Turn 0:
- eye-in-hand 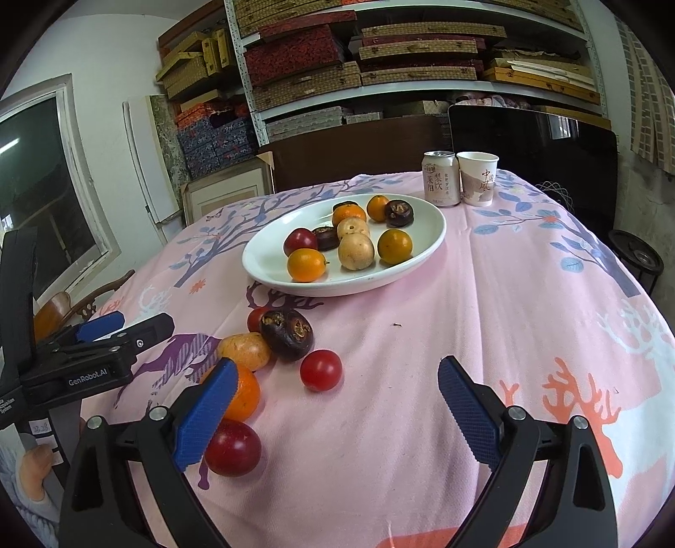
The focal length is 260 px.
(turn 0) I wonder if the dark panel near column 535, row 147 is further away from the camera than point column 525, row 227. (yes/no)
yes
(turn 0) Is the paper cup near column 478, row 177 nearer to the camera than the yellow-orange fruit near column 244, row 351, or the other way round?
the yellow-orange fruit
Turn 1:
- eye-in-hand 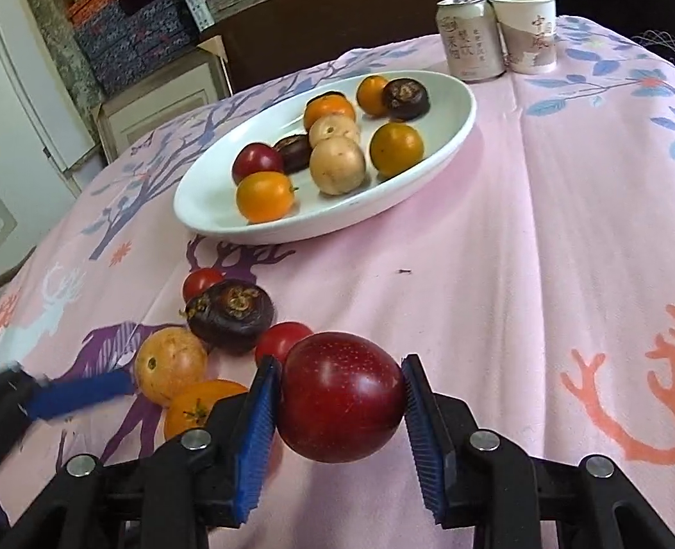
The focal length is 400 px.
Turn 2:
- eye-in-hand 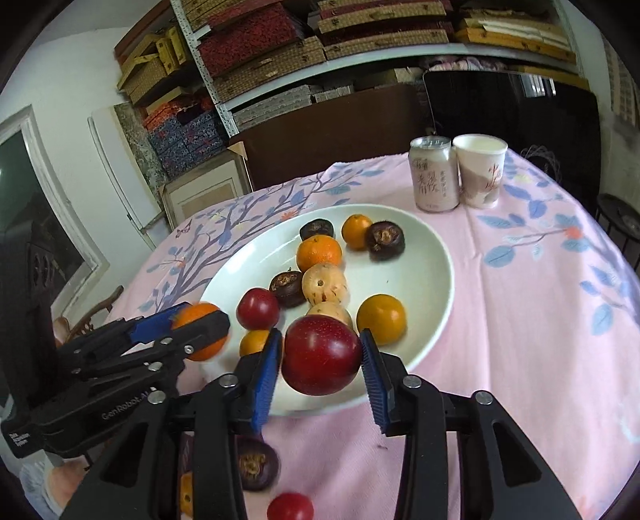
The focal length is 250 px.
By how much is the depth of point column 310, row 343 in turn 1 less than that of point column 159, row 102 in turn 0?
36 inches
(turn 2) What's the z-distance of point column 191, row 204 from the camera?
48 inches
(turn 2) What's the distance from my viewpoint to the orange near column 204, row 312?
6 inches
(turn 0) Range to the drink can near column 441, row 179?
15 inches
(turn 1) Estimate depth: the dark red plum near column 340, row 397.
4 inches
